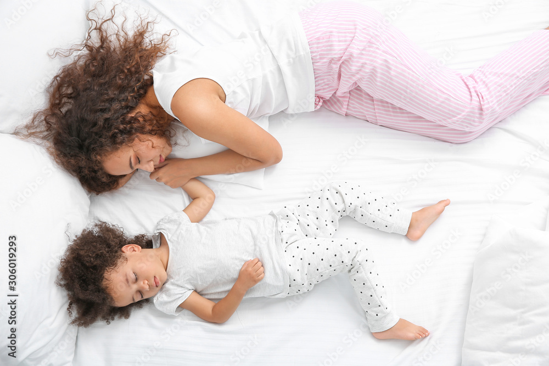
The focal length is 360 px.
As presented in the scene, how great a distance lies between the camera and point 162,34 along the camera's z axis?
1.40 m

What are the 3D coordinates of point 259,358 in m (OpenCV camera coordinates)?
(-0.05, 0.57, 1.19)

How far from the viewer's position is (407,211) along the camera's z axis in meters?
1.26

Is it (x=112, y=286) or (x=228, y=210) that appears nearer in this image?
(x=112, y=286)

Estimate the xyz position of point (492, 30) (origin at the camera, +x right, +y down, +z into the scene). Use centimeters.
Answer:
(85, -59, 140)

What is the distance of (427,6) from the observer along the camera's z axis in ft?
4.79

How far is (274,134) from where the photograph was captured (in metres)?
1.44

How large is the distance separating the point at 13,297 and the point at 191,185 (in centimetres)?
63

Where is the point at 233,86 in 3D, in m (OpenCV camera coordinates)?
(-0.14, -0.32, 1.21)

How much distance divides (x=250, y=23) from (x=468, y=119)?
2.96 ft

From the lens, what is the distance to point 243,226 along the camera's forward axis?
4.18ft

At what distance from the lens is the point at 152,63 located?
4.15 feet

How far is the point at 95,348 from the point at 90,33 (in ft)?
3.58

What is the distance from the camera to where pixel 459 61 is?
1.40 metres

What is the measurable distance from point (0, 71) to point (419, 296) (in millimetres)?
1557

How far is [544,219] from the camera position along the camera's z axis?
46.8 inches

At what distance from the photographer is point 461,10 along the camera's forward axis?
4.73 feet

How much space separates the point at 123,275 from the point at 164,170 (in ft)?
1.30

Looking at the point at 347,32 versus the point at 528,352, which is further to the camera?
the point at 347,32

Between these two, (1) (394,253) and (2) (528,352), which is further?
(1) (394,253)

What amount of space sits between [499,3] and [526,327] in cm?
120
